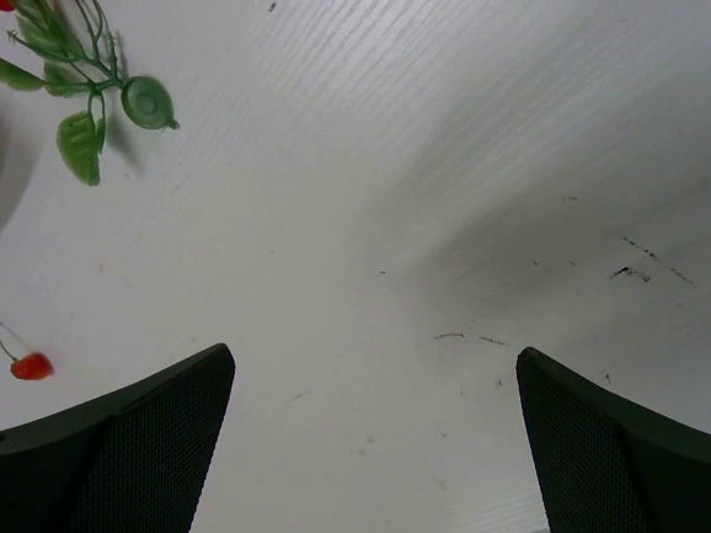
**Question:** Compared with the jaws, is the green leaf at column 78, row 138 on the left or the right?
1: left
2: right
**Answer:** 1: left

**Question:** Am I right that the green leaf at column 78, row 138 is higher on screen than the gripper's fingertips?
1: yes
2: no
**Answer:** 1: yes

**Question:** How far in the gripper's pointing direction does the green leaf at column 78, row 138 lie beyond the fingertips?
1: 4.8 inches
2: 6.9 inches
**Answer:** 1: 4.8 inches

